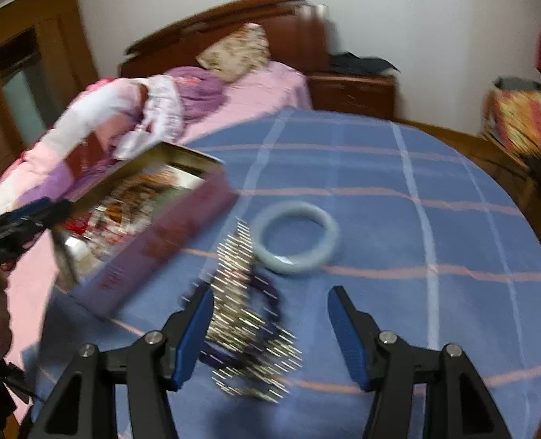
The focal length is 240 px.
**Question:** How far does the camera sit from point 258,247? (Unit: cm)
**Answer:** about 19.1 centimetres

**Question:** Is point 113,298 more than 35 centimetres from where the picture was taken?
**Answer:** no

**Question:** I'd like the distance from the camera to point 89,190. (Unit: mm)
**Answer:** about 246 millimetres

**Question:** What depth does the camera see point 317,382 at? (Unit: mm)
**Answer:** about 122 millimetres

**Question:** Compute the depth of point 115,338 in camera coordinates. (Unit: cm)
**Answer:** about 15.7 centimetres

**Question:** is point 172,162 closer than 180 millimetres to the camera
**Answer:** no

